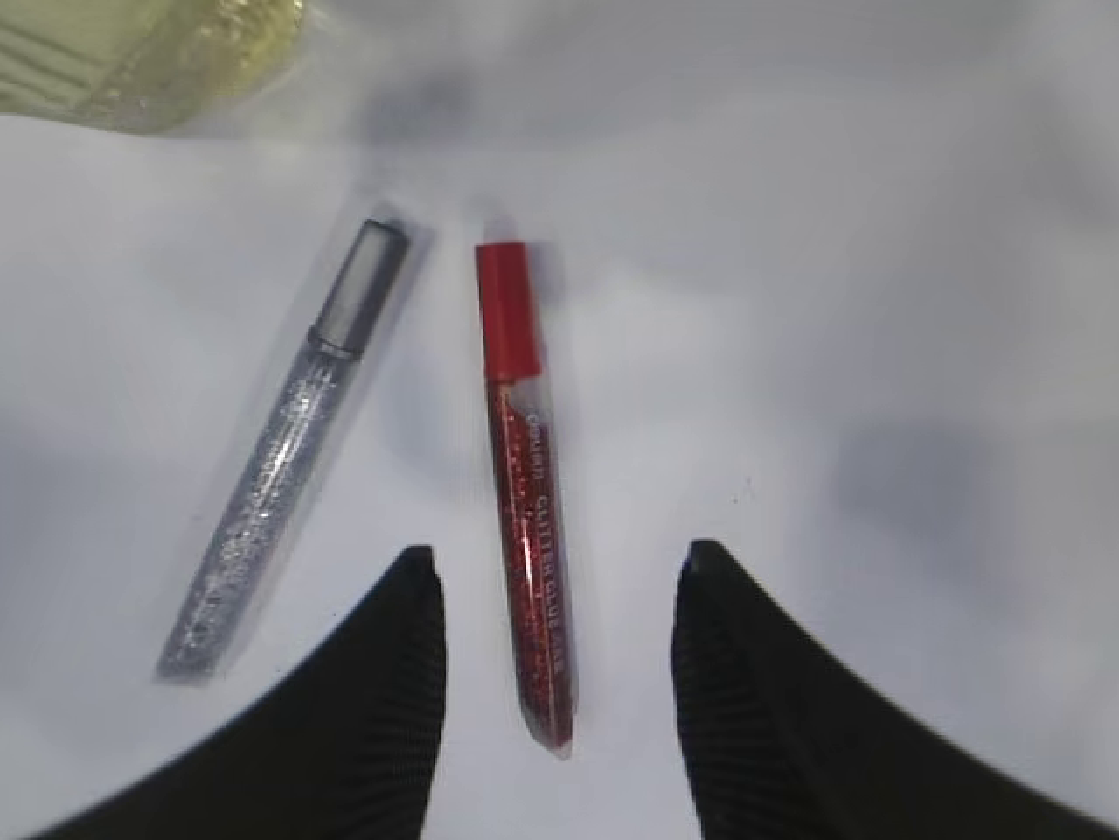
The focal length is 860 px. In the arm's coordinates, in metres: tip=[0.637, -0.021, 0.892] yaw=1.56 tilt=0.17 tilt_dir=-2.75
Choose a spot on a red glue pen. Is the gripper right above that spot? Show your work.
Red glue pen: pixel (527, 508)
Where the gripper would land: (573, 389)
Offset right in the image: about -0.011 m
Offset up in the image: about -0.026 m
Image right, in the arm's axes = (cos(yaw), sin(yaw)) = (cos(1.56), sin(1.56)) = (0.011, 1.000)
Image up, in the arm's axes = (-sin(yaw), cos(yaw)) = (-1.000, 0.011)
Move = offset right * image right + offset up * image up = -0.011 * (0.011, 1.000) + (-0.026) * (-1.000, 0.011) = (0.026, -0.011) m
New position = tip + move = (0.637, -0.021) + (0.026, -0.011) = (0.663, -0.032) m
Length of the move = sqrt(0.026^2 + (-0.011)^2) = 0.028 m
Lined up (within 0.02 m)? 0.028 >= 0.02, so no
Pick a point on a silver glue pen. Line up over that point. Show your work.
Silver glue pen: pixel (289, 447)
Where the gripper would land: (573, 389)
Offset right in the image: about -0.067 m
Offset up in the image: about -0.013 m
Image right, in the arm's axes = (cos(yaw), sin(yaw)) = (cos(1.56), sin(1.56)) = (0.011, 1.000)
Image up, in the arm's axes = (-sin(yaw), cos(yaw)) = (-1.000, 0.011)
Move = offset right * image right + offset up * image up = -0.067 * (0.011, 1.000) + (-0.013) * (-1.000, 0.011) = (0.012, -0.067) m
New position = tip + move = (0.637, -0.021) + (0.012, -0.067) = (0.649, -0.088) m
Length of the move = sqrt(0.012^2 + (-0.067)^2) = 0.068 m
Lined up before the move (within 0.02 m)? 0.068 >= 0.02, so no
